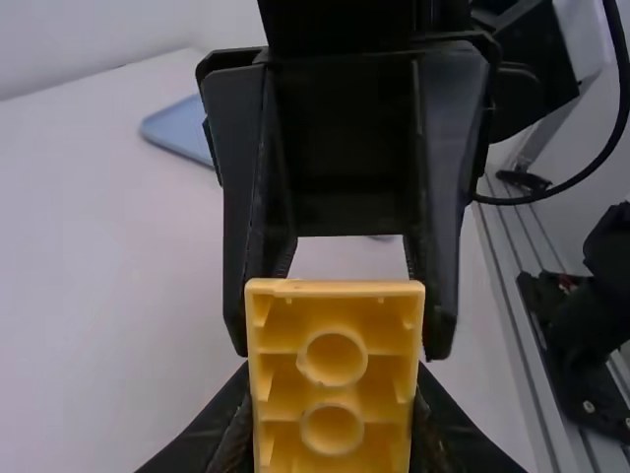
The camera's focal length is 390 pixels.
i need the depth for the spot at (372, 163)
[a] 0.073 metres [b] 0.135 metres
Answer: [b] 0.135 metres
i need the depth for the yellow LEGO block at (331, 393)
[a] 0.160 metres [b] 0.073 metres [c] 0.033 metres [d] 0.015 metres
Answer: [b] 0.073 metres
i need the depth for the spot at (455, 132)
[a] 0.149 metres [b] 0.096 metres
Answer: [b] 0.096 metres
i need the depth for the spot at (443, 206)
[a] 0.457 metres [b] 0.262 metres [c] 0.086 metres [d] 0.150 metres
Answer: [c] 0.086 metres
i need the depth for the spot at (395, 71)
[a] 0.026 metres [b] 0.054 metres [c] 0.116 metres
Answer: [c] 0.116 metres
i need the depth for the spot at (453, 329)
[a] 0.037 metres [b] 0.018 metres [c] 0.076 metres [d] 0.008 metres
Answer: [c] 0.076 metres
